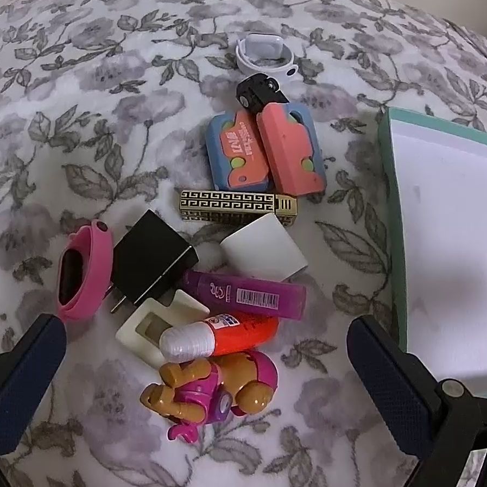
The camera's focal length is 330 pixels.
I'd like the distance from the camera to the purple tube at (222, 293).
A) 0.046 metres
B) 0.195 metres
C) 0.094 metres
B
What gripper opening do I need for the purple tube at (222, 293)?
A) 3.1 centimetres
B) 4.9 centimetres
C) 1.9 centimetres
C
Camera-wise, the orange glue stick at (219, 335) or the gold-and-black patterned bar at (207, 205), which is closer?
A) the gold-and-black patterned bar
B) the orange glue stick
B
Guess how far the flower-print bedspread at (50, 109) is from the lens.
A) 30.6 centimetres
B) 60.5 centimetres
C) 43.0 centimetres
A
